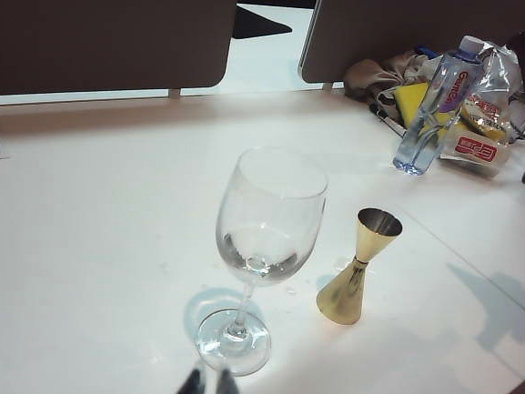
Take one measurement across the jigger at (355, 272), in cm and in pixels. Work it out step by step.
True size ≈ 13.3 cm
Edge pixels: (332, 319), (385, 211)
Apparent size = sqrt((385 - 332)^2 + (319 - 211)^2) = 120 px
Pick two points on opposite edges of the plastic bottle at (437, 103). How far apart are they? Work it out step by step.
True size ≈ 6.0 cm
Edge pixels: (424, 97), (457, 113)
Apparent size = sqrt((457 - 424)^2 + (113 - 97)^2) = 37 px
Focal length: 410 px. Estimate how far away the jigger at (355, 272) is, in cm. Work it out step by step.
Depth = focal length * true size / apparent size = 410 * 13.3 / 120 = 45.4 cm
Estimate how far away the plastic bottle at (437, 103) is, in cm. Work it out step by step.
Depth = focal length * true size / apparent size = 410 * 6.0 / 37 = 66.5 cm
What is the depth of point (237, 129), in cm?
75.8
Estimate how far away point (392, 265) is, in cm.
54.7
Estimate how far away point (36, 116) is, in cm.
65.5
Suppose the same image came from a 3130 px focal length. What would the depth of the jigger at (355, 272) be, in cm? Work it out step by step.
Depth = focal length * true size / apparent size = 3130 * 13.3 / 120 = 346.9 cm
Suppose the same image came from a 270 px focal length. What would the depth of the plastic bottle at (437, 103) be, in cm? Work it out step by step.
Depth = focal length * true size / apparent size = 270 * 6.0 / 37 = 43.8 cm
